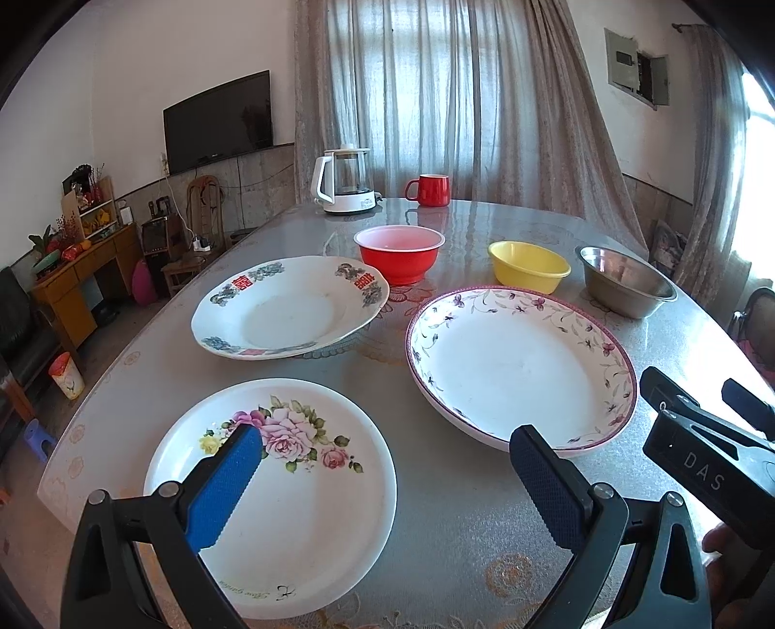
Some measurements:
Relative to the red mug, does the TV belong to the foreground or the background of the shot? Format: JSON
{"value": "the background"}
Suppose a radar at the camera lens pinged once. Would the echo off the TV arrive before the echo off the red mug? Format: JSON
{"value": "no"}
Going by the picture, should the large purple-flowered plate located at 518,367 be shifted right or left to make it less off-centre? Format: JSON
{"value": "left"}
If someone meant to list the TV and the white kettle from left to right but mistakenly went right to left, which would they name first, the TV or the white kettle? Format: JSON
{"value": "the white kettle"}
